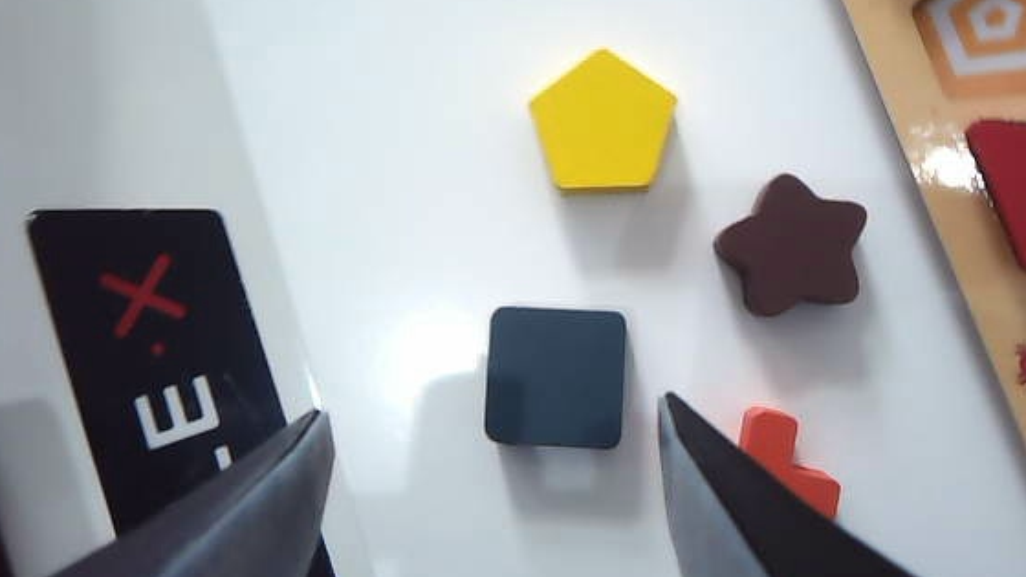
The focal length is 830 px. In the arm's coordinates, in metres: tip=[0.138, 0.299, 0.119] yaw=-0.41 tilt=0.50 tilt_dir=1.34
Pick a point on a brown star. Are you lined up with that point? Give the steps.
Brown star: at (790, 251)
Going straight down, the gripper lands at: (520, 398)
Error right in the image ≈ 0.060 m
Error up in the image ≈ 0.038 m
Image right, in the arm's axes = (cos(yaw), sin(yaw)) = (cos(-0.41), sin(-0.41)) = (0.917, -0.399)
Image up, in the arm's axes = (-sin(yaw), cos(yaw)) = (0.399, 0.917)
Move = error right × image right + error up × image up = 0.060 × (0.917, -0.399) + 0.038 × (0.399, 0.917) = (0.070, 0.011) m
Target = tip + move = (0.138, 0.299) + (0.070, 0.011) = (0.208, 0.310) m
Length of the move = √(0.070² + 0.011²) = 0.071 m
Lined up (within 0.02 m)? 0.071 ≥ 0.02, so no
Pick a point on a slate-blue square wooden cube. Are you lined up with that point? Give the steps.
Slate-blue square wooden cube: at (557, 361)
Going straight down, the gripper lands at: (520, 398)
Error right in the image ≈ 0.008 m
Error up in the image ≈ 0.009 m
Image right, in the arm's axes = (cos(yaw), sin(yaw)) = (cos(-0.41), sin(-0.41)) = (0.917, -0.399)
Image up, in the arm's axes = (-sin(yaw), cos(yaw)) = (0.399, 0.917)
Move = error right × image right + error up × image up = 0.008 × (0.917, -0.399) + 0.009 × (0.399, 0.917) = (0.011, 0.005) m
Target = tip + move = (0.138, 0.299) + (0.011, 0.005) = (0.149, 0.304) m
Length of the move = √(0.011² + 0.005²) = 0.012 m
Lined up (within 0.02 m)? 0.012 < 0.02, so yes
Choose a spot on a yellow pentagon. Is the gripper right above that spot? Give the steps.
Yellow pentagon: at (601, 116)
Going straight down, the gripper lands at: (520, 398)
Error right in the image ≈ 0.014 m
Error up in the image ≈ 0.067 m
Image right, in the arm's axes = (cos(yaw), sin(yaw)) = (cos(-0.41), sin(-0.41)) = (0.917, -0.399)
Image up, in the arm's axes = (-sin(yaw), cos(yaw)) = (0.399, 0.917)
Move = error right × image right + error up × image up = 0.014 × (0.917, -0.399) + 0.067 × (0.399, 0.917) = (0.040, 0.056) m
Target = tip + move = (0.138, 0.299) + (0.040, 0.056) = (0.178, 0.355) m
Length of the move = √(0.040² + 0.056²) = 0.069 m
Lined up (within 0.02 m)? 0.069 ≥ 0.02, so no
